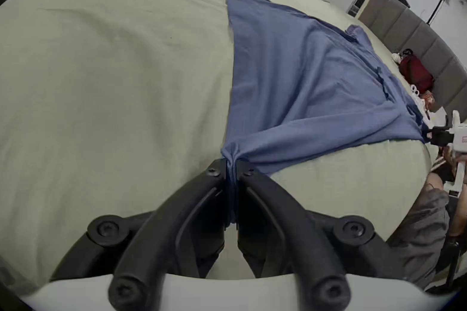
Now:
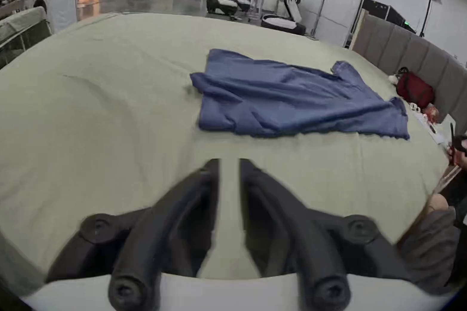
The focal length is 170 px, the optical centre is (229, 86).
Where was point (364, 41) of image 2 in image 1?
[371, 13]
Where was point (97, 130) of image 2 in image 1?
[91, 69]
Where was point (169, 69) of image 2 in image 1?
[183, 0]
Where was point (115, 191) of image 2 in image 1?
[125, 163]
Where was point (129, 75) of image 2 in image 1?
[134, 3]
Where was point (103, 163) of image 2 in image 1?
[101, 118]
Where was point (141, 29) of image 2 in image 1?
out of view
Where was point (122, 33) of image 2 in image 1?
out of view
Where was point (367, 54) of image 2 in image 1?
[373, 27]
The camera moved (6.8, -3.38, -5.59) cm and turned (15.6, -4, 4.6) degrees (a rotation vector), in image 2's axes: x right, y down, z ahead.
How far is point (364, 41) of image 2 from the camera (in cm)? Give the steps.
In image 1: (371, 13)
Lens distortion: too large to triangulate
Depth ≈ 103.6 cm
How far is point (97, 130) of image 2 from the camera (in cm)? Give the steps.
In image 1: (91, 69)
Lens distortion: too large to triangulate
Depth ≈ 20.5 cm
